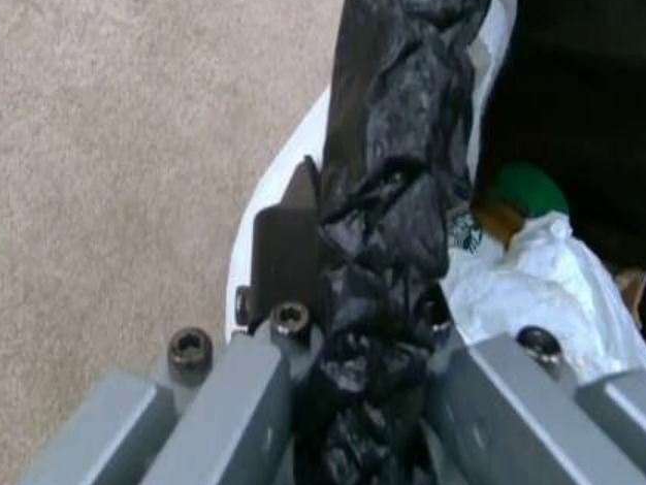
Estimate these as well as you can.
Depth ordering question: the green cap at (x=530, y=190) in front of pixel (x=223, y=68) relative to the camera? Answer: Yep
